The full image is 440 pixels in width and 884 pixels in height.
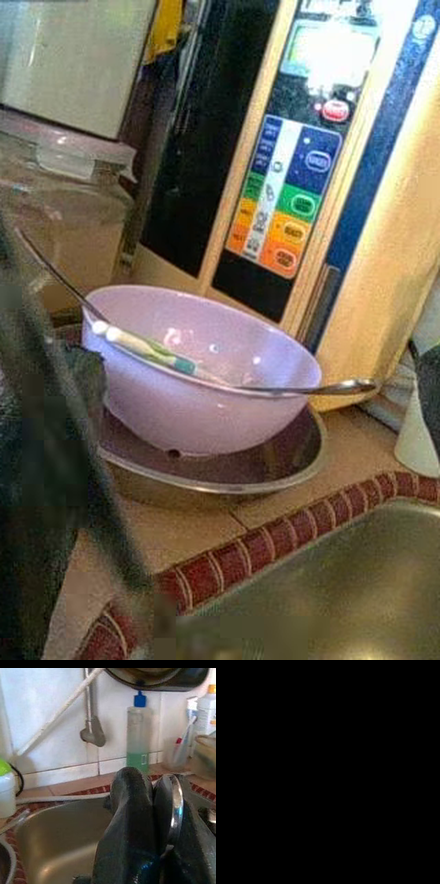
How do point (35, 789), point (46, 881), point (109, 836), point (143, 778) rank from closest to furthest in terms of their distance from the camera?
point (109, 836)
point (143, 778)
point (46, 881)
point (35, 789)

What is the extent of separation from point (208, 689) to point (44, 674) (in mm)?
461

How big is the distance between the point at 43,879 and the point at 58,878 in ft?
0.105

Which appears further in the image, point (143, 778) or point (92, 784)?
point (92, 784)

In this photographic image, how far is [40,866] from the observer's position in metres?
0.476

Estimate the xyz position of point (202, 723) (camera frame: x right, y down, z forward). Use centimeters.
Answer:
(28.0, -15.5, 66.6)

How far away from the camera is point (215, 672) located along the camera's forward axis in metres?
0.686

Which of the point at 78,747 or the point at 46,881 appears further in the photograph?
the point at 78,747

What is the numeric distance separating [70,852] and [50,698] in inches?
13.36

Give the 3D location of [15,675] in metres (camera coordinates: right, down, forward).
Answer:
(-0.178, -0.194, 0.476)

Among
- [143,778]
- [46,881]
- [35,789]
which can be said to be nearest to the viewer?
[143,778]

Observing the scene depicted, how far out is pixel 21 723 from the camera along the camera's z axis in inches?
19.89

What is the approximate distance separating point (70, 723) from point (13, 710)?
0.388 ft

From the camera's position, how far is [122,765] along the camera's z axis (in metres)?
0.656

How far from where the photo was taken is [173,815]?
2.53 inches

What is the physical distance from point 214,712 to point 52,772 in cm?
47.7

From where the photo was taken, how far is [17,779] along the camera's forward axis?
20.56 inches

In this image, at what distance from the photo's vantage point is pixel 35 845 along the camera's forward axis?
465mm

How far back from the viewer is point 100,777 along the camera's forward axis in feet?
2.026

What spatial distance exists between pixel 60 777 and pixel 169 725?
1.168ft

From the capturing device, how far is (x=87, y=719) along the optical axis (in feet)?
1.782

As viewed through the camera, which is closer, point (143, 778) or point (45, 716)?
point (143, 778)

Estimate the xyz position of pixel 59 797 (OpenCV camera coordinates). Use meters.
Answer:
(-0.101, 0.046, 0.505)
